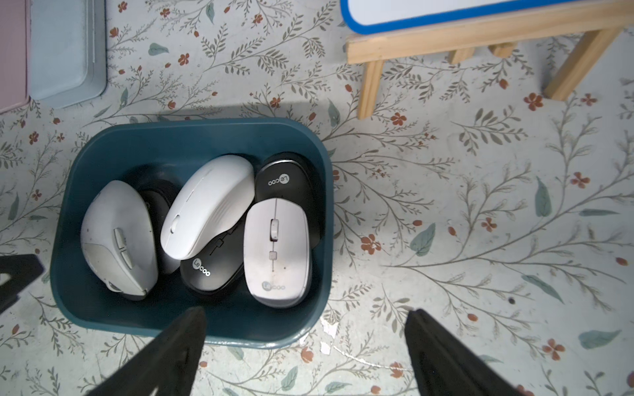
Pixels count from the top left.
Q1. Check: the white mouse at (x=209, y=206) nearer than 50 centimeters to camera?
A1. yes

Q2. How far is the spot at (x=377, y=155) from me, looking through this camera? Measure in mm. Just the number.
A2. 233

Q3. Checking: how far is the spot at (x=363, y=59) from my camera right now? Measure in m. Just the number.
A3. 0.166

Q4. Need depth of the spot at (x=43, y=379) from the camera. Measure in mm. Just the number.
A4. 246

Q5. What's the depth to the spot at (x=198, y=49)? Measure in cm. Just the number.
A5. 28.9

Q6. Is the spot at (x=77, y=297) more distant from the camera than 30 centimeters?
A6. no

